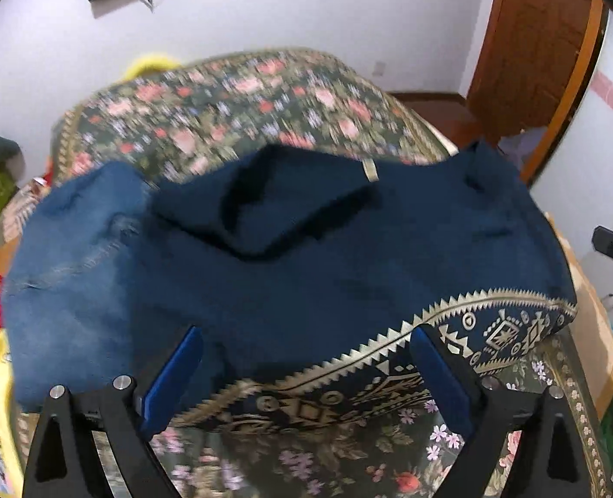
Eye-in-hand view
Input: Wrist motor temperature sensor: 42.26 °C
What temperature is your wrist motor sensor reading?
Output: 42.26 °C
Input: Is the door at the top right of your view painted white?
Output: No, it's brown.
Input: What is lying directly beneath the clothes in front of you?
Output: A floral-patterned cover
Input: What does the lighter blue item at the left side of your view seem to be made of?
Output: It seems to be made of denim.
Input: Compute the depth of the floral bedspread at (237,105) in camera coordinates. Use cm. Leave out the unit.
Output: 40.5
